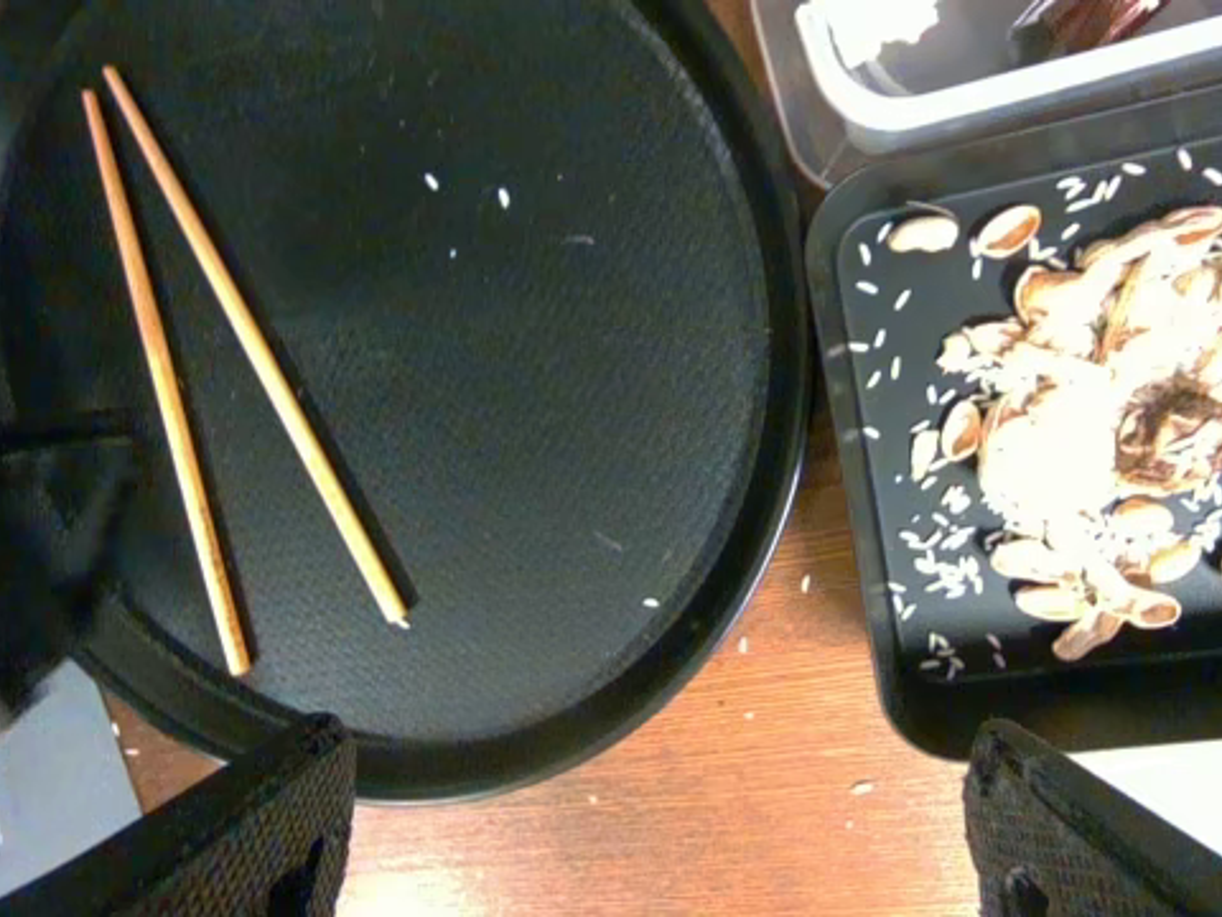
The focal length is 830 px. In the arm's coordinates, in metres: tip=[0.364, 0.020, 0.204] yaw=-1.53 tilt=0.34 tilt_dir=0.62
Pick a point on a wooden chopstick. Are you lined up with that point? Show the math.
Wooden chopstick: at (235, 306)
Going straight down, the gripper lands at: (766, 478)
Gap right in the picture ~ -0.211 m
Gap up in the picture ~ 0.060 m
Picture right, in the arm's axes = (cos(yaw), sin(yaw)) = (cos(-1.53), sin(-1.53)) = (0.041, -0.999)
Picture up, in the arm's axes = (-sin(yaw), cos(yaw)) = (0.999, 0.041)
Move = gap right * picture right + gap up * picture up = -0.211 * (0.041, -0.999) + 0.060 * (0.999, 0.041) = (0.051, 0.213) m
New position = tip + move = (0.364, 0.020) + (0.051, 0.213) = (0.415, 0.233) m
Distance to move = sqrt(0.051**2 + 0.213**2) = 0.219 m
Lined up (within 0.02 m)? 0.219 >= 0.02, so no
